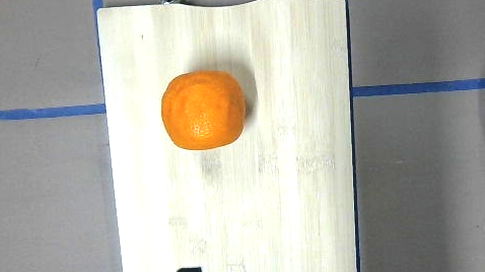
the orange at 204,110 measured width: 72 mm
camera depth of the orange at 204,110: 393 mm
